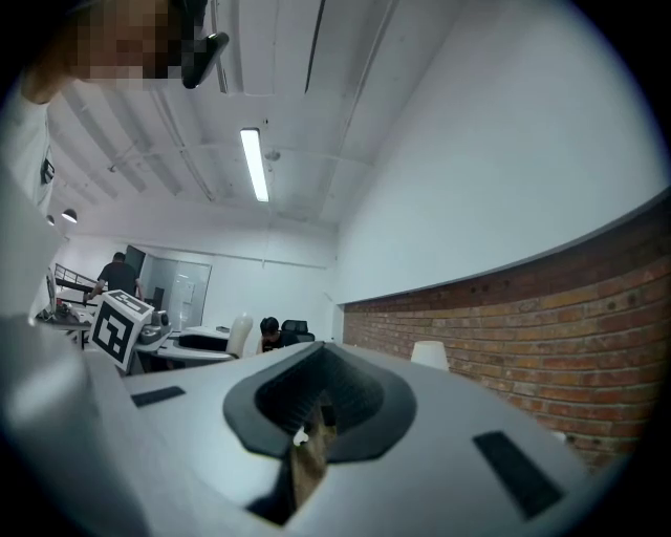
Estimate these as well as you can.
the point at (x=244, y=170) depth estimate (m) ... 2.1
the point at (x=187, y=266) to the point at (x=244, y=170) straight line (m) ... 2.0
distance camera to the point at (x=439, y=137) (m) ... 0.7
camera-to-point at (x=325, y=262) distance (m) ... 3.0
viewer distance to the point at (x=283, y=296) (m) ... 2.6
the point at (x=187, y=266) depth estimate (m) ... 2.3
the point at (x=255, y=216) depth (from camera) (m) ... 2.9
